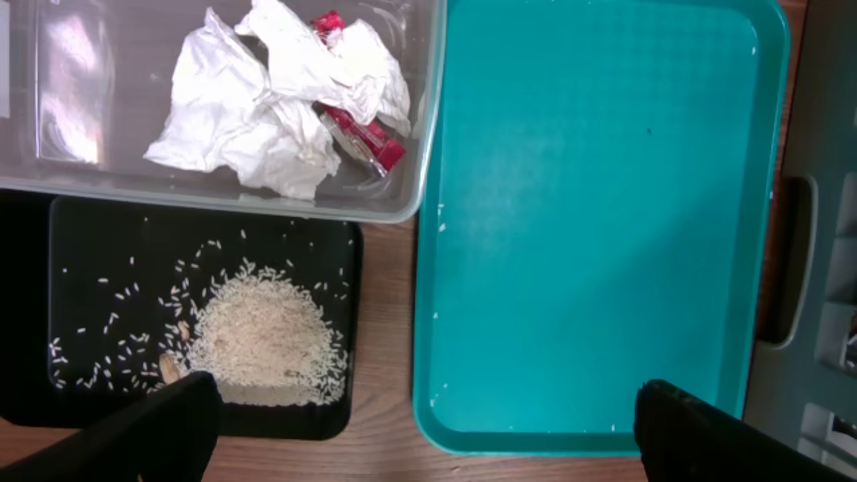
1. How far do the fingertips need to slide left or right to match up with the teal tray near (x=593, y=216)? Measure in mm. Roughly is fine. Use a full sentence.
The side-to-side move that centers the gripper on the teal tray is 143 mm right.
2. What distance along the pointing axis separates the jaws from the teal tray? Measure in mm. Roughly is fine. Use a full sentence.
Measured along the approach axis, the fingertips are short of the teal tray by 283 mm.
